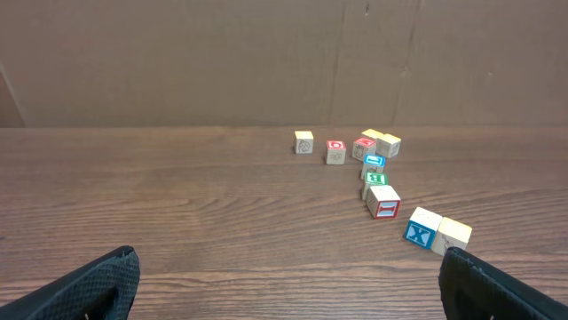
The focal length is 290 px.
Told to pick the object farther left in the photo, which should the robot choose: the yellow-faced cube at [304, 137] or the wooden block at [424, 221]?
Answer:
The yellow-faced cube.
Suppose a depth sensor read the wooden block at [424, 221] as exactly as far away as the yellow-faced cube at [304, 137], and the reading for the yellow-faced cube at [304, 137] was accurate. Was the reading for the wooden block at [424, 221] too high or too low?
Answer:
Too high.
